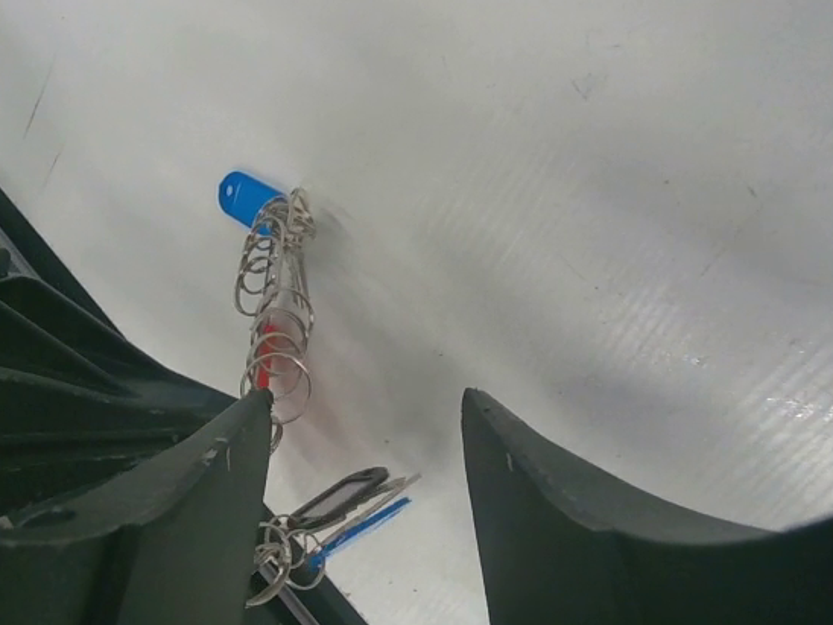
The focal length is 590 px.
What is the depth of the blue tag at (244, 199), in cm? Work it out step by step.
True size: about 2.4 cm
Edges: (232, 218), (258, 179)
Apparent size = sqrt((258 - 232)^2 + (218 - 179)^2) = 47 px
Distance = focal length * true size / apparent size = 590 * 2.4 / 47 = 30.1 cm
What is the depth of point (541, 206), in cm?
22.2
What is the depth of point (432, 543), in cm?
24.5
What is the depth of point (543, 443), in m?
0.105
